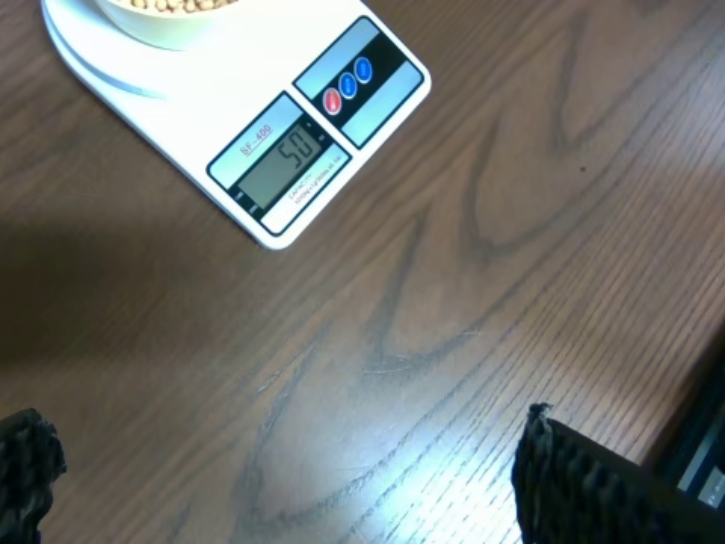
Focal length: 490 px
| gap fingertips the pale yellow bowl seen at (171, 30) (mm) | 213 |
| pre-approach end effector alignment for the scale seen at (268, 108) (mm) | left: 13, then up: 34 |
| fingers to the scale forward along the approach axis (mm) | 221 |
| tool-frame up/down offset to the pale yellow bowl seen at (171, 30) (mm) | up: 73 |
